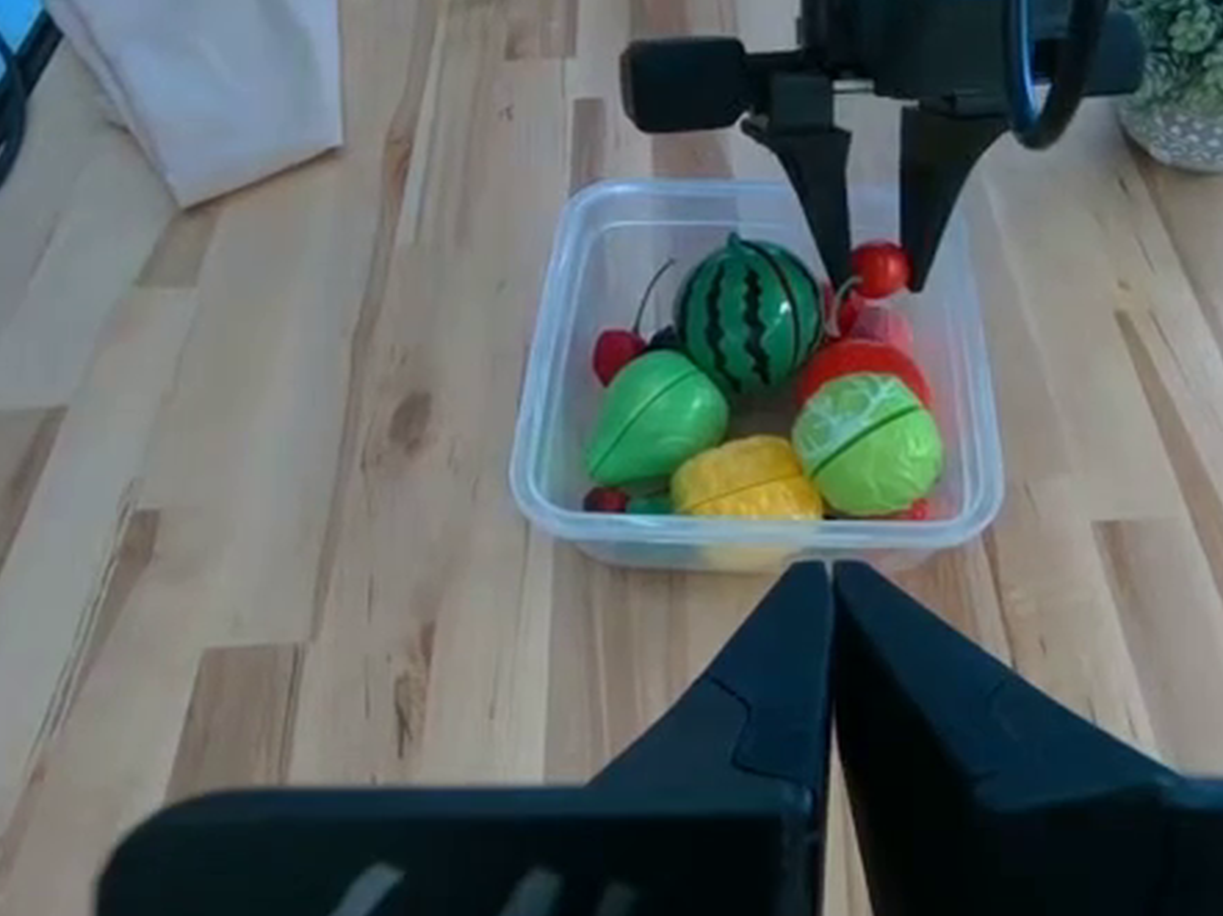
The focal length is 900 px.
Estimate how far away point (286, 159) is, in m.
0.48
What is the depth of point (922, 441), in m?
0.34
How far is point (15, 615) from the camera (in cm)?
34.6
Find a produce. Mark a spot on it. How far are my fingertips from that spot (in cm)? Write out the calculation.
Where the fingertips would meet: at (833, 599), depth ≈ 10.9 cm
Produce: at (753, 386), depth ≈ 37.6 cm
Ahead = object depth - fingertip depth = 37.6 - 10.9 = 26.7 cm
Right of the fingertips ≈ -0.7 cm
Down from the fingertips ≈ -4.4 cm
Distance = √(ahead² + right² + down²) = √(26.7² + (-0.7)² + (-4.4)²) = 27.1 cm
